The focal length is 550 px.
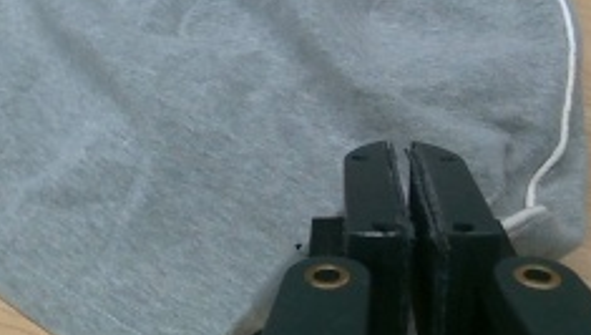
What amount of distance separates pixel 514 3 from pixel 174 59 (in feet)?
0.472

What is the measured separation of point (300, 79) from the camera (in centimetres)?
21.8

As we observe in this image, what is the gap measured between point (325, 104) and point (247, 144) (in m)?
0.034

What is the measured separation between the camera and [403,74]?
21.0 centimetres

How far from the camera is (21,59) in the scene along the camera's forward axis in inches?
10.04

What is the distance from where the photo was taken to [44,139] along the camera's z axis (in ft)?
0.754

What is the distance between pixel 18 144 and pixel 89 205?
4.6 cm

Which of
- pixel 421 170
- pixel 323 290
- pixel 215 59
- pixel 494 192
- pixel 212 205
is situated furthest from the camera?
pixel 215 59

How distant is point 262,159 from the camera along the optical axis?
0.205 m

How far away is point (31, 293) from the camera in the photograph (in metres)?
0.198

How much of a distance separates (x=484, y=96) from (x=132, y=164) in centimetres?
13.5

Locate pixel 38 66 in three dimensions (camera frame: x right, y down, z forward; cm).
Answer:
(-11.2, -4.5, 25.1)

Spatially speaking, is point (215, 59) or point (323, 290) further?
point (215, 59)

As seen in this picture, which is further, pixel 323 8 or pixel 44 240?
pixel 323 8

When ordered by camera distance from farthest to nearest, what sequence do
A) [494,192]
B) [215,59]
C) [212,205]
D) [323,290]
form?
[215,59], [212,205], [494,192], [323,290]

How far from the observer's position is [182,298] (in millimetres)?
191

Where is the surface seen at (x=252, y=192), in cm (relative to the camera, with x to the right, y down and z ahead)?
(-1.5, 0.9, 20.2)

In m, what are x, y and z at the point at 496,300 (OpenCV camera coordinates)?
(0.026, 0.017, 0.068)

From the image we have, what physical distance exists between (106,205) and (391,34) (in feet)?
0.433

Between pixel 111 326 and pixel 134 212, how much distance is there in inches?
1.58

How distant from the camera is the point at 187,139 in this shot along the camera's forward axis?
0.213 meters

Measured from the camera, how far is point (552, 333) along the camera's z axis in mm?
58
